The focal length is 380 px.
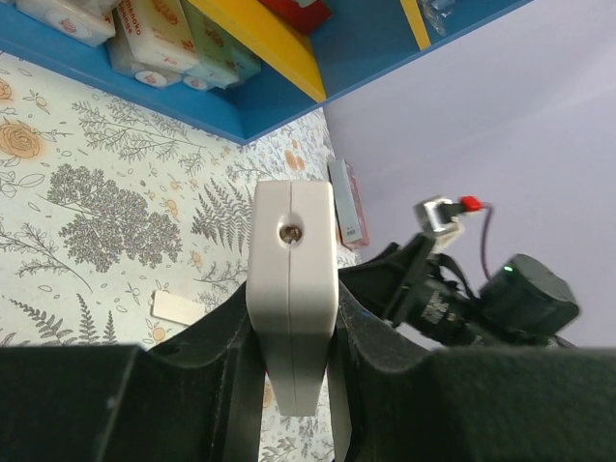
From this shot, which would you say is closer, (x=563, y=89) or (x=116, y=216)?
(x=116, y=216)

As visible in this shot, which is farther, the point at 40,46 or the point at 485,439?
the point at 40,46

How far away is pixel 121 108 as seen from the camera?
0.363m

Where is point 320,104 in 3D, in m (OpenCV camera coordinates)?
(0.016, -0.162, 0.489)

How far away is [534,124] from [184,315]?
76.9 cm

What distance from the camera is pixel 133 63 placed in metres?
0.348

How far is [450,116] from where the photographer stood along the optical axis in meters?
0.852

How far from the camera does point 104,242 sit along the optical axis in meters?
0.303

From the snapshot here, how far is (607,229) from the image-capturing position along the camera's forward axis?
2.277ft

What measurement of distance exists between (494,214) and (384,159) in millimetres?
274

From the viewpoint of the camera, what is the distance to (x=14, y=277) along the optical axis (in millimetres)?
238

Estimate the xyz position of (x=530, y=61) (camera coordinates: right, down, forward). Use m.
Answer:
(0.460, -0.351, 0.788)

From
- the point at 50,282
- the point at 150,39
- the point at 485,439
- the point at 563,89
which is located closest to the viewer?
the point at 485,439

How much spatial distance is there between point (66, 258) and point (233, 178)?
0.259 meters

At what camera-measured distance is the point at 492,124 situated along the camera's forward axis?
0.808 m

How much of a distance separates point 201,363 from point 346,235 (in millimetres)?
718

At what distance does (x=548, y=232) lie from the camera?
29.01 inches

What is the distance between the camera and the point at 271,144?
632 millimetres

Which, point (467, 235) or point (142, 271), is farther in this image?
point (467, 235)

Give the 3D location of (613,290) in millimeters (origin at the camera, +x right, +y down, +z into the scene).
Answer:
(546, 106, 680)

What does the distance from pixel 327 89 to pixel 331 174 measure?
356 millimetres

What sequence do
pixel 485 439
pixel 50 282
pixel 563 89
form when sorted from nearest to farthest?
1. pixel 485 439
2. pixel 50 282
3. pixel 563 89

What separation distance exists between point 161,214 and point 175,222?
19mm
